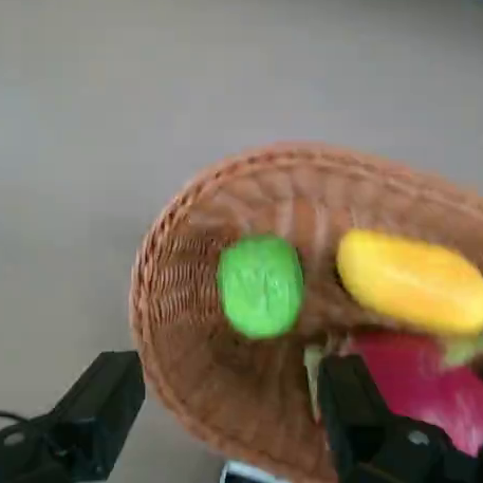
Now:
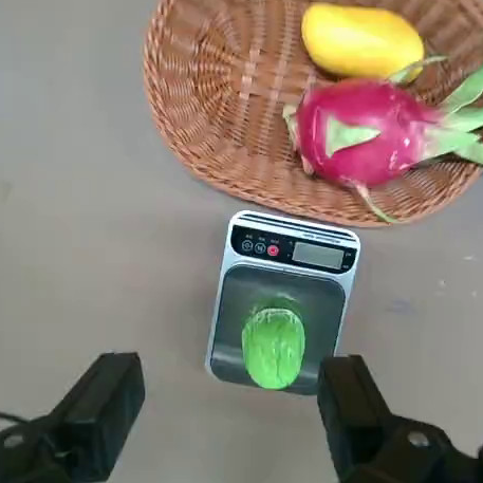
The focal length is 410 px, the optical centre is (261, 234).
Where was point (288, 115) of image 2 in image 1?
[309, 365]
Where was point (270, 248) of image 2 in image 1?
out of view
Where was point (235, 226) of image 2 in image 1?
[229, 475]
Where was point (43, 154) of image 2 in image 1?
[4, 345]
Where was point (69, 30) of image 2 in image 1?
[55, 206]
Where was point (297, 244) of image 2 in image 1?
out of view
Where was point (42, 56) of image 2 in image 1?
[20, 232]
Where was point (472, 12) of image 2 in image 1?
out of view
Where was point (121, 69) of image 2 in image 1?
[110, 257]
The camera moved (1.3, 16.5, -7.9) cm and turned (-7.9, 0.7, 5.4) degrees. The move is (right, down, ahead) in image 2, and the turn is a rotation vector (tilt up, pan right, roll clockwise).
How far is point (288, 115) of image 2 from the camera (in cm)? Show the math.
Match in image 1: (309, 365)
Lens distortion: small
With the camera's turn undone = (309, 365) rotated by (7.9, -0.7, -5.4) degrees = (312, 300)
Parallax in y = 300 − 115 = 185 px
Pixels from centre = 300 − 234 = 66 px
Depth = (focal length × move down − pixels from centre × move ahead) ÷ parallax = (410 × 16.5 − 66 × (-7.9)) ÷ 185 = (6765 − (-521.4)) ÷ 185 = 7286.4 ÷ 185 = 39.4 cm
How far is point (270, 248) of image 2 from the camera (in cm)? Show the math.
Match in image 1: out of view, so can't triangulate
Estimated depth ≈ 45.8 cm
